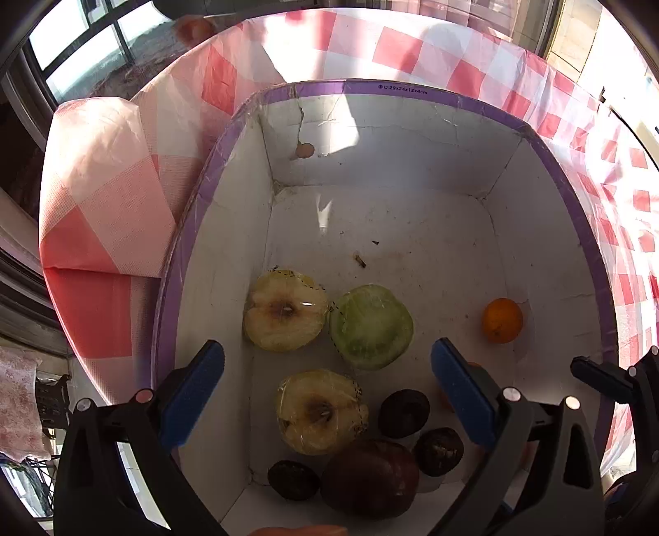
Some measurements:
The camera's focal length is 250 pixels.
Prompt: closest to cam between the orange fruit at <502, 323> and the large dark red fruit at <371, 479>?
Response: That's the large dark red fruit.

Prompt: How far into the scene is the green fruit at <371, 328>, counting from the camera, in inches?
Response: Estimated at 6.2 inches.

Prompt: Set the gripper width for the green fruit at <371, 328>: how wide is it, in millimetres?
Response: Maybe 54 millimetres.

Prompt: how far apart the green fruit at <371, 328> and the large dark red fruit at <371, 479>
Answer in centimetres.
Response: Around 9.9 centimetres, point to point.

